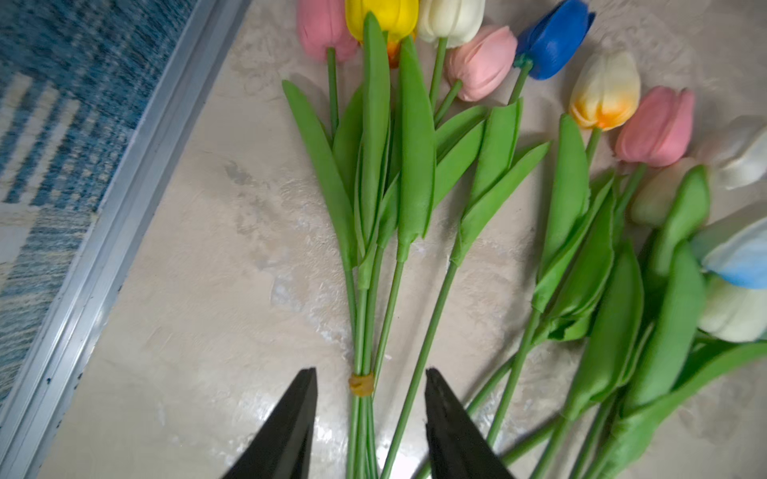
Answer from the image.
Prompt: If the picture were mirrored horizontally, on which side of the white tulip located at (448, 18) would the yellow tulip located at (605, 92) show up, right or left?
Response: Left

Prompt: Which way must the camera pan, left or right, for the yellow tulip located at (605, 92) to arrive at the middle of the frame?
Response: Right

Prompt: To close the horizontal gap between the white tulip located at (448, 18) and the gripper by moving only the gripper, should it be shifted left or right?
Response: Right

